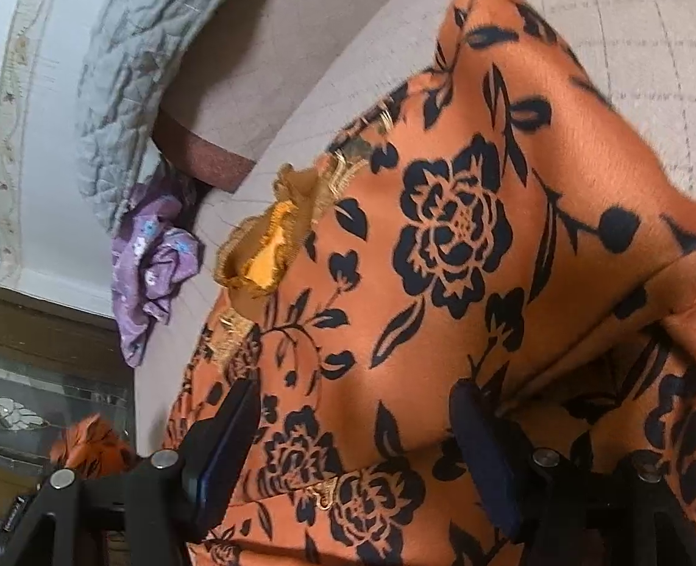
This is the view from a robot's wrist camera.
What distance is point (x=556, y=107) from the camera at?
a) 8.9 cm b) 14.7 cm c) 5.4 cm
a)
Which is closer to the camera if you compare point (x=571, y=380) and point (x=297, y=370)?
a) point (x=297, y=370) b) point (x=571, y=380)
b)
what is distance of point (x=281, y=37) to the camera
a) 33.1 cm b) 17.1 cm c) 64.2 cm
a)
